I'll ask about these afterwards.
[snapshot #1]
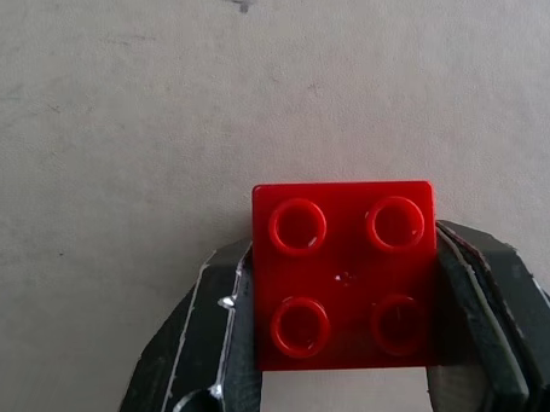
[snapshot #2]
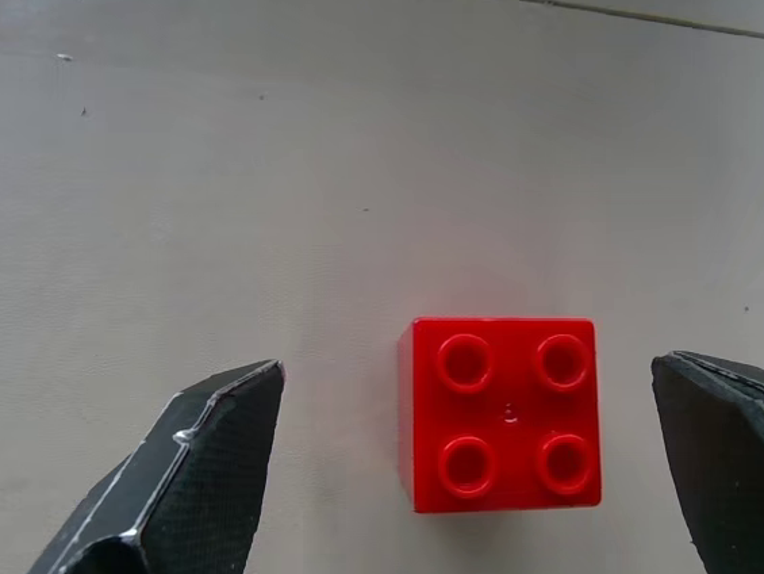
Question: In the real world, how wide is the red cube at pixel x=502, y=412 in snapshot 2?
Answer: roughly 1.4in

